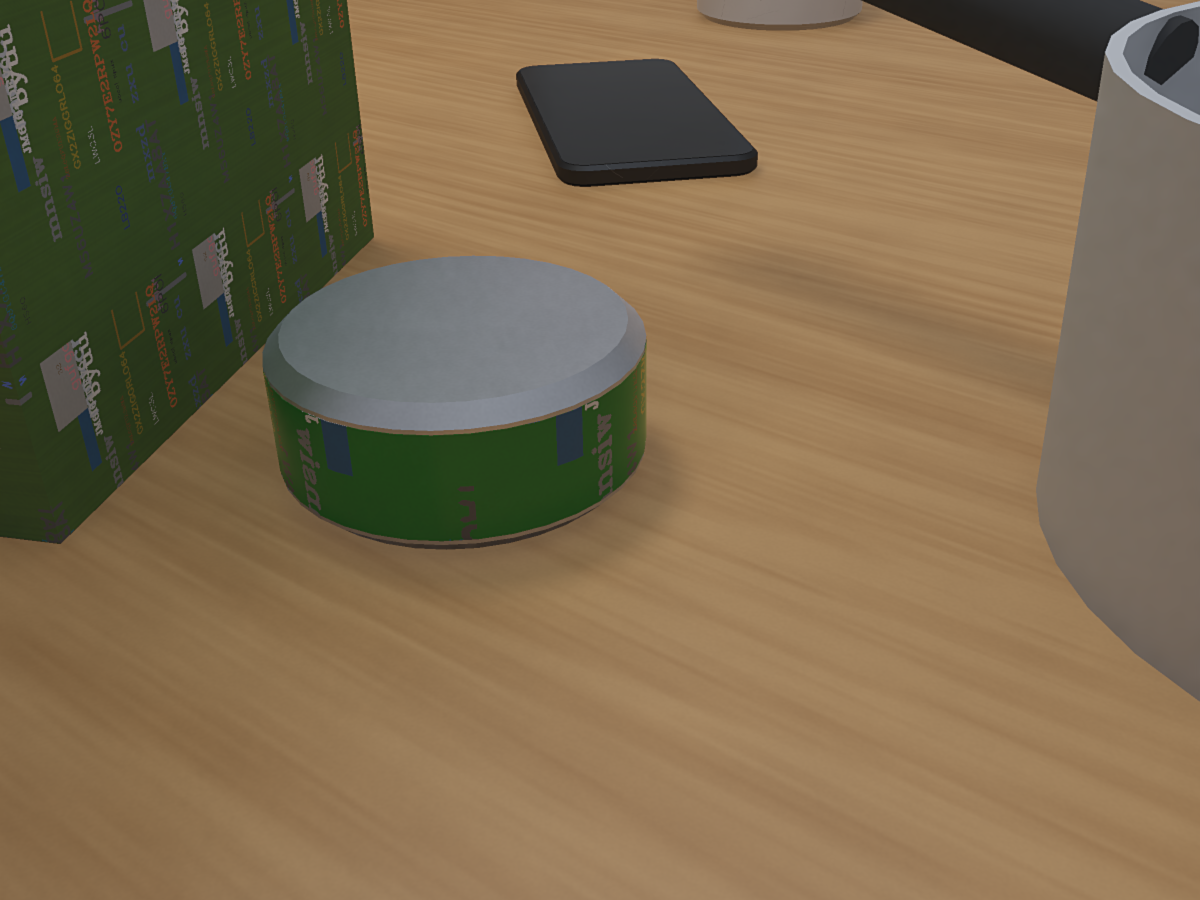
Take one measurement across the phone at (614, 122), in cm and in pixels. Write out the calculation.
Physical size: about 7.8 cm
Endpoints: (535, 127), (723, 116)
Apparent size = sqrt((723 - 535)^2 + (127 - 116)^2) = 188 px
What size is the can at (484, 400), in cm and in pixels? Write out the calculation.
Physical size: about 8.0 cm
Endpoints: (271, 415), (646, 390)
Apparent size = sqrt((646 - 271)^2 + (415 - 390)^2) = 376 px
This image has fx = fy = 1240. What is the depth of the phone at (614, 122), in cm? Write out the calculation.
Depth = focal length * physical size / apparent size = 1240 * 7.8 / 188 = 51.4 cm
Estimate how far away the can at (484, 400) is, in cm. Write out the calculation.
Depth = focal length * physical size / apparent size = 1240 * 8.0 / 376 = 26.4 cm
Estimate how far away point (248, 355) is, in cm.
33.7
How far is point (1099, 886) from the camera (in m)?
0.183
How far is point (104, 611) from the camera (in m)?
0.244
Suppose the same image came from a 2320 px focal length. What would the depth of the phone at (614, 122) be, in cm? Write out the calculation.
Depth = focal length * physical size / apparent size = 2320 * 7.8 / 188 = 96.3 cm
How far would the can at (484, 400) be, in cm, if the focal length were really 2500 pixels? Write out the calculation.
Depth = focal length * physical size / apparent size = 2500 * 8.0 / 376 = 53.2 cm
